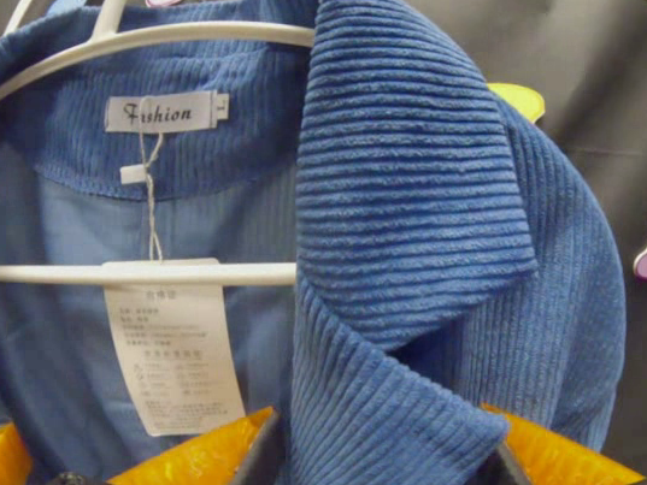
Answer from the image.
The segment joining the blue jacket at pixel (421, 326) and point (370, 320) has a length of 0.5in.
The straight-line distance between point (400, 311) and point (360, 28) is 3.2in.
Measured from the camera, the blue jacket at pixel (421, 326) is 3.5in away.
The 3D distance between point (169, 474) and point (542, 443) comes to 4.4in.
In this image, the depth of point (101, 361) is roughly 5.7in.
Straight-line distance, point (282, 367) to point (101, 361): 3.3in.
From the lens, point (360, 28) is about 3.4in away.
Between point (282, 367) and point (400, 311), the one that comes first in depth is point (400, 311).
